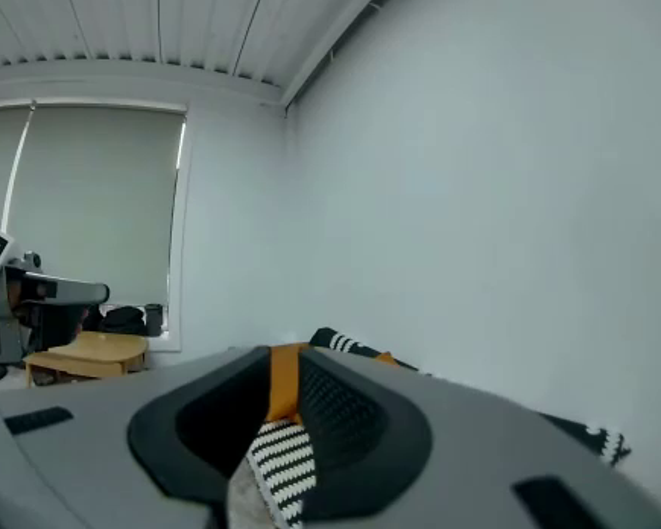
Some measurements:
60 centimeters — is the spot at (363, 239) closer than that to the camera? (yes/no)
No.

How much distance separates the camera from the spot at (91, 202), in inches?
51.0

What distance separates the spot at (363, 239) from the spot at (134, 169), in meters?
2.047

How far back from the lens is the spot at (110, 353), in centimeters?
102.1

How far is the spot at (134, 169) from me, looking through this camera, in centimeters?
147.5

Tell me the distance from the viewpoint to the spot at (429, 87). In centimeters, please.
83.6

